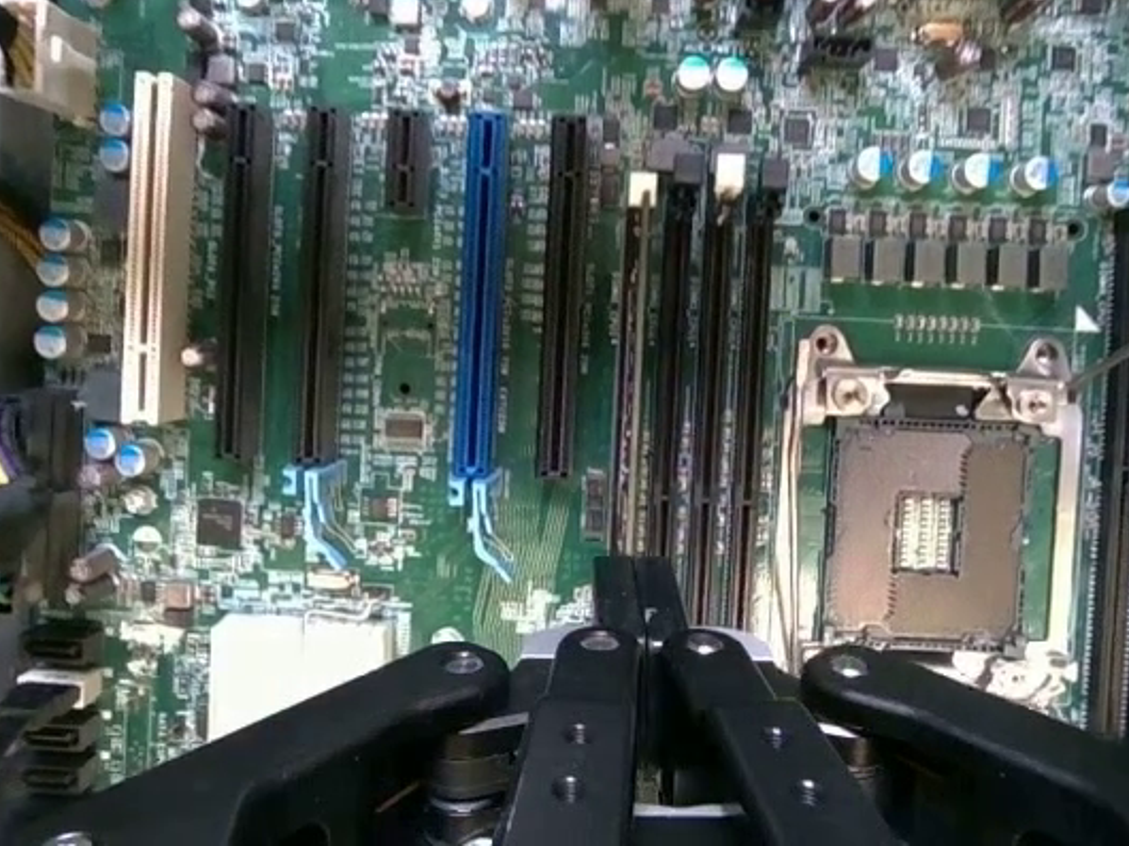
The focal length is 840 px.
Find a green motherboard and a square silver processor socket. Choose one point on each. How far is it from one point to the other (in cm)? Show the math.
Green motherboard: at (399, 359), depth: about 21.7 cm
Square silver processor socket: at (936, 527), depth: about 21.3 cm
Offset across the image: about 14.4 cm
Depth offset = 21.7 - 21.3 = 0.4 cm
Distance = sqrt(offset across the image^2 + depth offset^2) = sqrt(14.4^2 + 0.4^2) = 14.4 cm
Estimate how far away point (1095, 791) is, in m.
0.078
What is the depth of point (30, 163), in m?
0.214
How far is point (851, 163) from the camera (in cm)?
21.0
